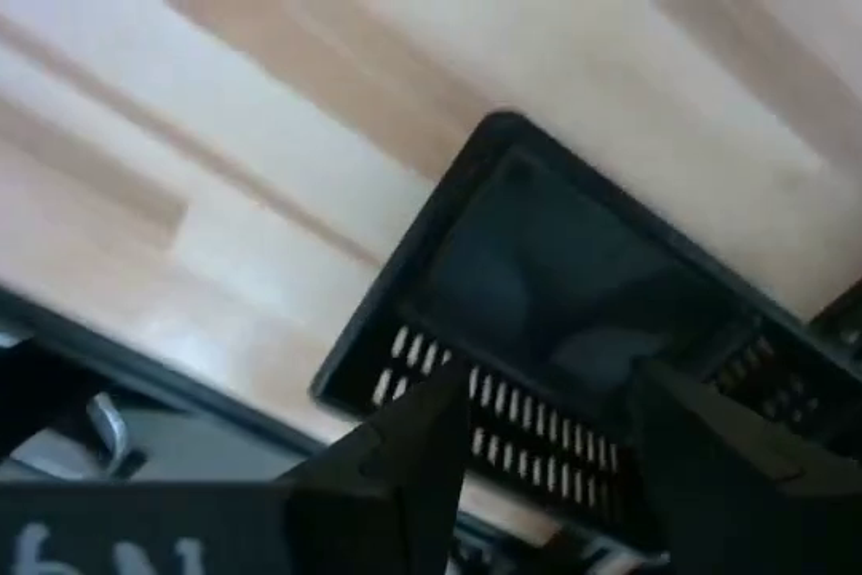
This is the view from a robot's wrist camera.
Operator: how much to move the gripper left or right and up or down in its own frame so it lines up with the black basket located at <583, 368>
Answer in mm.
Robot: 24 mm right, 49 mm down
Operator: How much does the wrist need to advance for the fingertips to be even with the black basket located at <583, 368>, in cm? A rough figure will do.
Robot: roughly 9 cm
